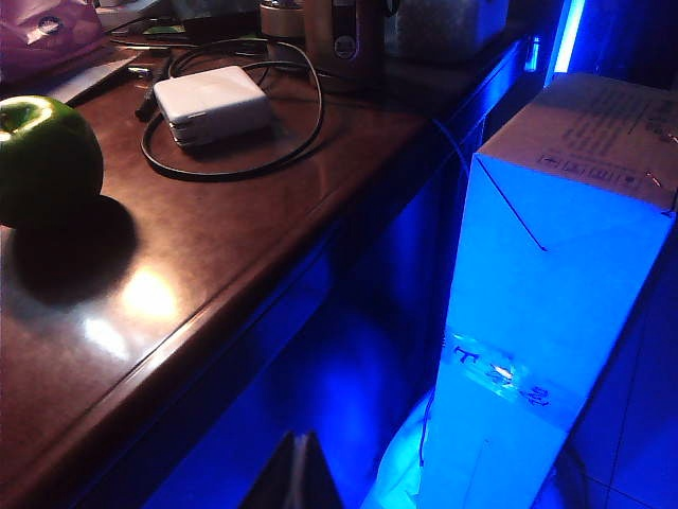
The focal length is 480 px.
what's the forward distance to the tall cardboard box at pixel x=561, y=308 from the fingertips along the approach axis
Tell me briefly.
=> Estimated 19.8 cm.
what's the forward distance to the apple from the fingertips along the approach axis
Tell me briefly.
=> Estimated 19.8 cm.
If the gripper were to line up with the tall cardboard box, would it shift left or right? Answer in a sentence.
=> The answer is right.
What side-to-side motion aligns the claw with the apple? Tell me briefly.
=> Estimate: 16.5 cm to the left.
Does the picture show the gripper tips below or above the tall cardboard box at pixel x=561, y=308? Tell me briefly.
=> The gripper tips appear below the tall cardboard box at pixel x=561, y=308 in the picture.
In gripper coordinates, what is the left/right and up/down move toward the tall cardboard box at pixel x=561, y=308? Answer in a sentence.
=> You'd move 15.0 cm to the right and 11.9 cm down.
